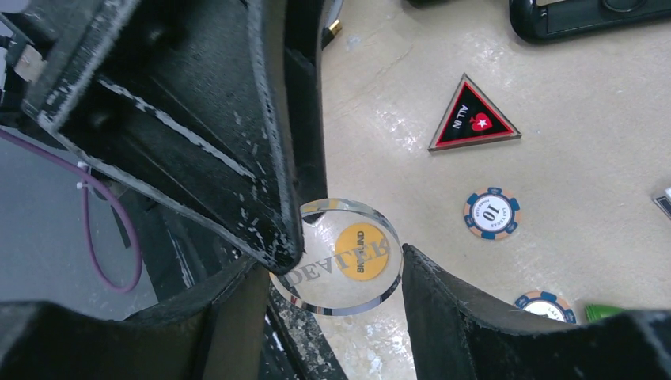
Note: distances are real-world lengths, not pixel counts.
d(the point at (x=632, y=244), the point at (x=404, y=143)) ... 175 millimeters.
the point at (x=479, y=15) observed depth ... 293 millimeters.
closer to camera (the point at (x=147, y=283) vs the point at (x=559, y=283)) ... The point at (x=559, y=283).
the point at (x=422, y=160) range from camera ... 291 millimeters.
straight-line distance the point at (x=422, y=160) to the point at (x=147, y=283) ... 325 millimeters.
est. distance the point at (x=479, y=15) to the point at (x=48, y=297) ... 599 millimeters.
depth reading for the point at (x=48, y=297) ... 444 millimeters.
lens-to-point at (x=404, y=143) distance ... 300 millimeters.
